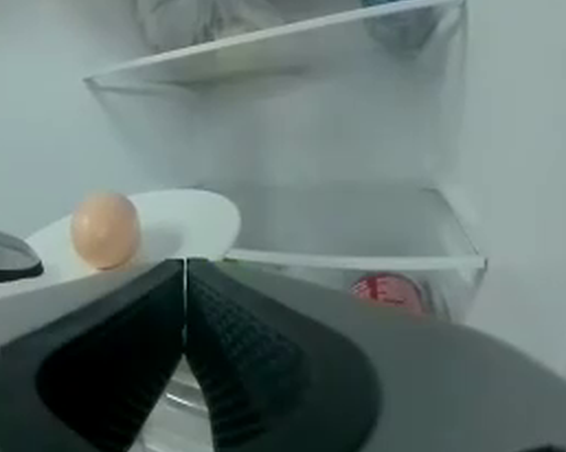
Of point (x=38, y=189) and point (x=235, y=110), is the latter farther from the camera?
Yes.
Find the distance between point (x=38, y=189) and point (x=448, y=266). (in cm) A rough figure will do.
40 cm.
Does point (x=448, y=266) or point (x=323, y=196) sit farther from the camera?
Point (x=323, y=196).
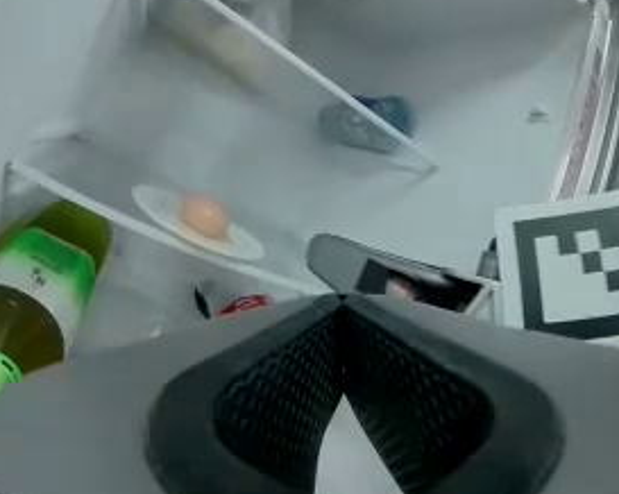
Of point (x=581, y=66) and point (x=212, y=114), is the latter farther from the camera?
Yes.
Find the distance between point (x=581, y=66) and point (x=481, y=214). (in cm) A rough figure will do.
21 cm.
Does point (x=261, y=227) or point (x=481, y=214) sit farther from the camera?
Point (x=261, y=227).
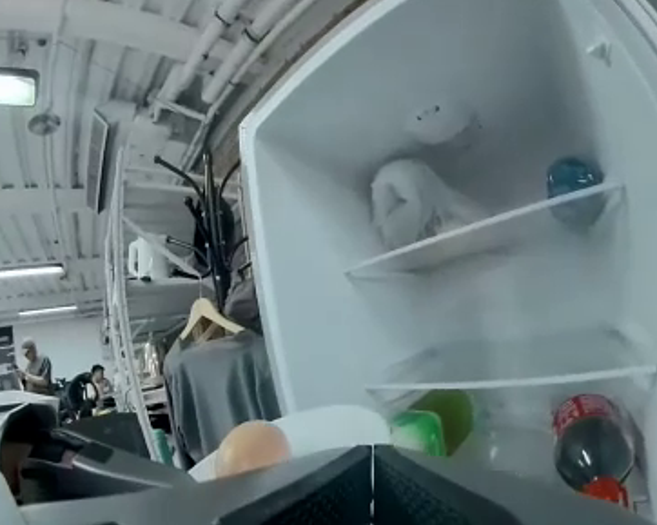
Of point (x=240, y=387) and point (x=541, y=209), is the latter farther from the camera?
No.
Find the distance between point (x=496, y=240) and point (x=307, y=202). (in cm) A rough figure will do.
39 cm.
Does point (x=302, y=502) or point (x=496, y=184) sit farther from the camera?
Point (x=496, y=184).
